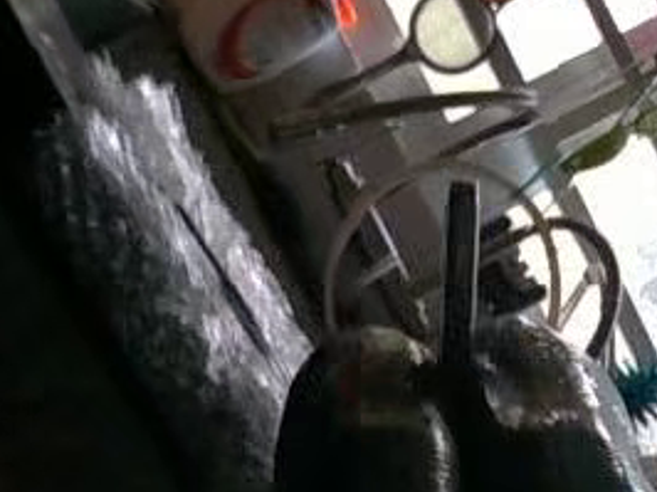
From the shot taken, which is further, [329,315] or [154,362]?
[329,315]

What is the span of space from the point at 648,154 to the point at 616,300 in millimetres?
193

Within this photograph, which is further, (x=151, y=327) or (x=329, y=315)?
(x=329, y=315)

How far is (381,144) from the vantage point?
0.926m

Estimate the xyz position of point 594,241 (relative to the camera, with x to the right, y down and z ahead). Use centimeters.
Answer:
(23.1, -0.3, 85.9)

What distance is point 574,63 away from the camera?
99.6 centimetres

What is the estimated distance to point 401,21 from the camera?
96.8cm

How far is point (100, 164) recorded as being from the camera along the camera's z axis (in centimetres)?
37.3

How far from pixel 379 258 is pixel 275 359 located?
48.3 cm

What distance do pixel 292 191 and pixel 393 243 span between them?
0.109 m

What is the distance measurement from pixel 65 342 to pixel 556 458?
0.332 metres

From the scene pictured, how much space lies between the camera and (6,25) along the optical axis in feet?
1.245

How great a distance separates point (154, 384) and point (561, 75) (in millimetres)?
725

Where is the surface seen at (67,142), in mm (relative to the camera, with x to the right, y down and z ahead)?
(-95, -37, 373)

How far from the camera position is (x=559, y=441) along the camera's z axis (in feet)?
0.227

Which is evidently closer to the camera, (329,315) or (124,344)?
(124,344)

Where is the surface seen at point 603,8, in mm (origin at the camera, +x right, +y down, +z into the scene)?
(260, -221, 943)

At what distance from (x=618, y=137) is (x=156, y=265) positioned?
598 mm

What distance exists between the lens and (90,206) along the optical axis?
14.72 inches

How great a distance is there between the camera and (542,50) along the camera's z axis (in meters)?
0.996

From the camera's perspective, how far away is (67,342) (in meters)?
0.378
